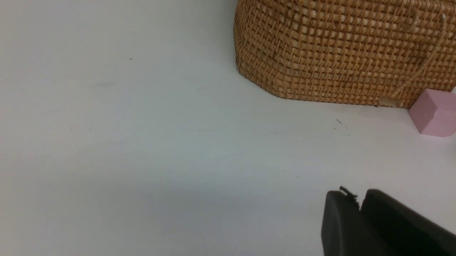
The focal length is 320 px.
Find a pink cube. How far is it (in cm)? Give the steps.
Location: (433, 110)
Edge pixels: (432, 89), (432, 135)
Apparent span = 135 - 89 = 46 px
Physical span ≈ 4.7 cm
Depth = focal length * physical span / apparent span = 320 * 4.7 / 46 = 32.7 cm
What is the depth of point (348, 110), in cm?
34.2
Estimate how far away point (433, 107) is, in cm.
32.2
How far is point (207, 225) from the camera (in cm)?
22.1
